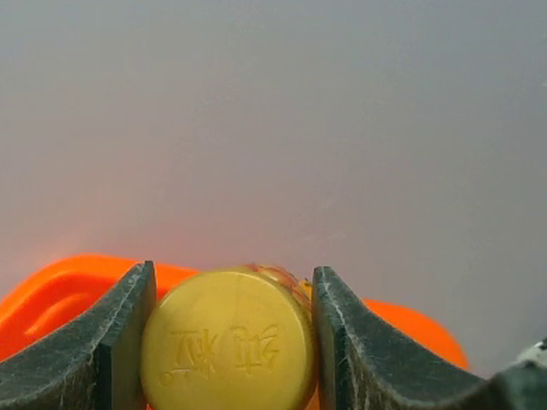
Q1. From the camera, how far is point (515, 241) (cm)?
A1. 55.0cm.

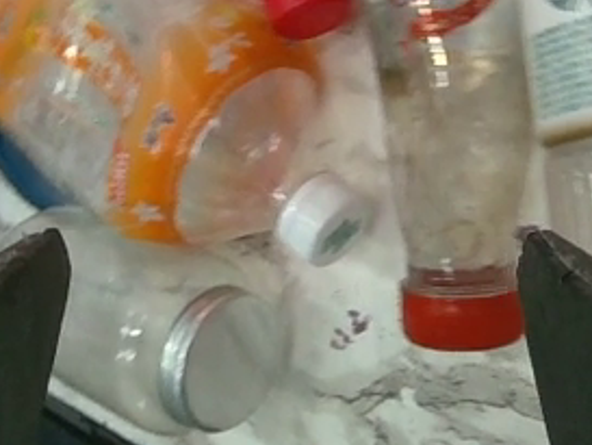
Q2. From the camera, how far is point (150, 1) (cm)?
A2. 30.9cm.

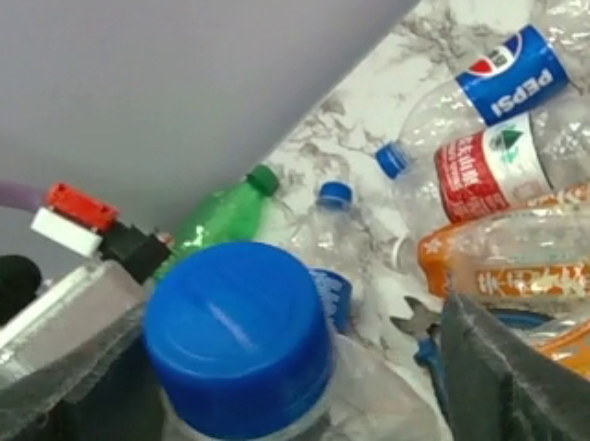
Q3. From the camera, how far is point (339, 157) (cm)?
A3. 72.5cm.

